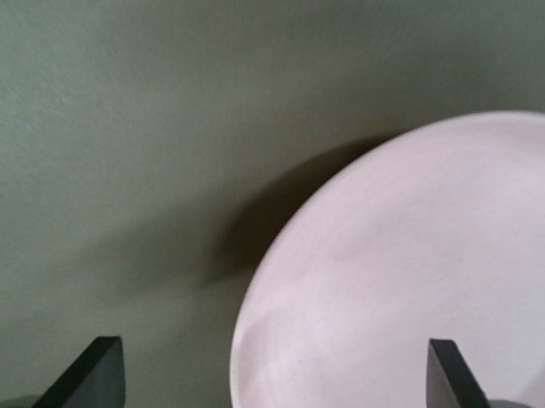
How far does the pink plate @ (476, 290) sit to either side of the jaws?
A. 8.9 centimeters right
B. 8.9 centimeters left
A
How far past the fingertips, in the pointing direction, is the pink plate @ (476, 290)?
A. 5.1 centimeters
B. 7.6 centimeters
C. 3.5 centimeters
B
